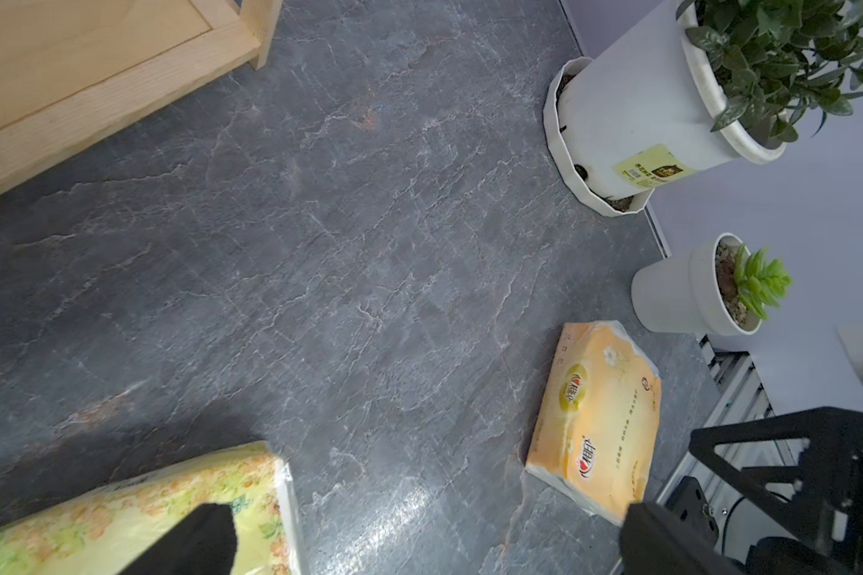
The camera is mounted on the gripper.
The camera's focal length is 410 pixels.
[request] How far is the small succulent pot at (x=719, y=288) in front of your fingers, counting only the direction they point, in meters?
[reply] 0.27
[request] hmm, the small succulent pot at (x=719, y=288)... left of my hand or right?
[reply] right
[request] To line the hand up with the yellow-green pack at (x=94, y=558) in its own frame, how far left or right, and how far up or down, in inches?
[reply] left 5, down 3
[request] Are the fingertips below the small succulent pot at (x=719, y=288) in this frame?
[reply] yes
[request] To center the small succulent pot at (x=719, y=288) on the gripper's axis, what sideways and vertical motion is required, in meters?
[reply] right 0.27, down 0.08
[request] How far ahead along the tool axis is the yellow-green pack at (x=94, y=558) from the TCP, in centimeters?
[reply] 4
